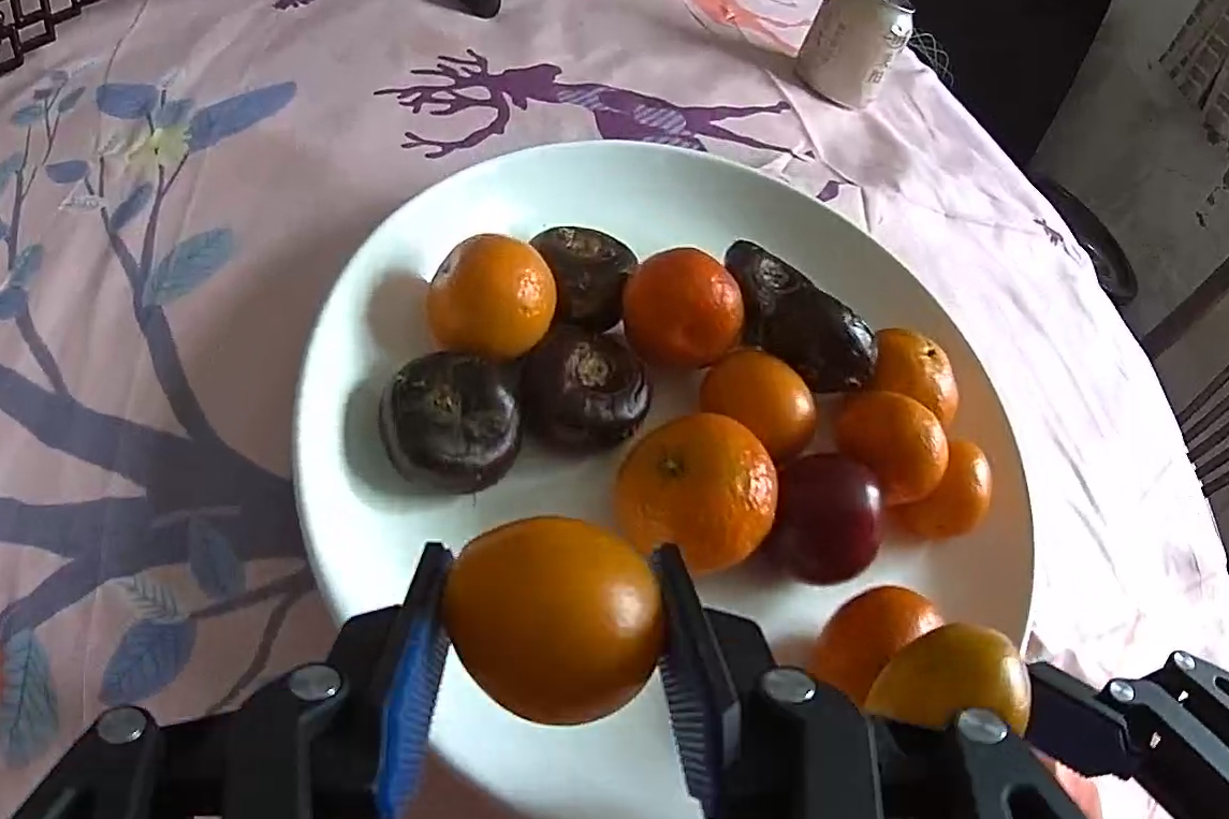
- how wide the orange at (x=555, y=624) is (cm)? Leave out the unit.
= 3.3
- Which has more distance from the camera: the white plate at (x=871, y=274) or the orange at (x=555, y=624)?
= white plate
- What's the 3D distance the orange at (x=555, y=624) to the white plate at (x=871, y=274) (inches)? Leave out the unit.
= 8.9
